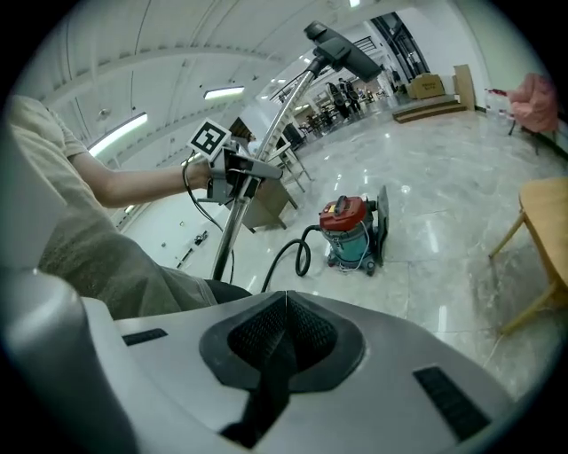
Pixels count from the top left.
can see the canister = Y
the wand at (266, 151) distance to camera (meters) = 0.28
camera-to-hose distance (meters) = 1.21
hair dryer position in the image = Not in this picture
